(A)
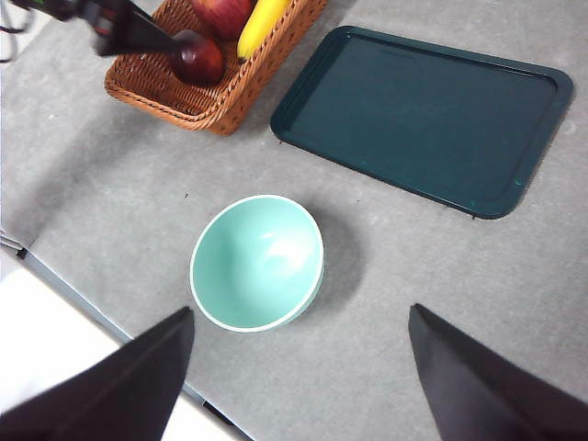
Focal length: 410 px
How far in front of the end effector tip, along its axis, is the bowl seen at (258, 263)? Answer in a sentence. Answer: Only counting the approach direction, the bowl seen at (258, 263) is forward of the fingertip plane by 0.248 m.
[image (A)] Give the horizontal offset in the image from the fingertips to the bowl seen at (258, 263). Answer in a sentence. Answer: The off-center distance of the bowl seen at (258, 263) from the gripper centerline is 0.041 m to the left.
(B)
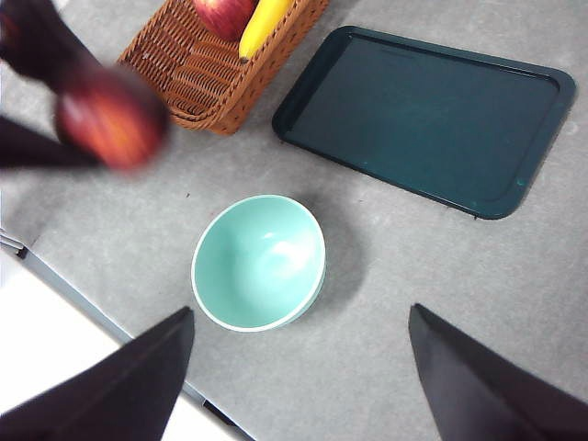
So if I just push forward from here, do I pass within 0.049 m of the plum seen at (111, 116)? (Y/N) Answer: N.
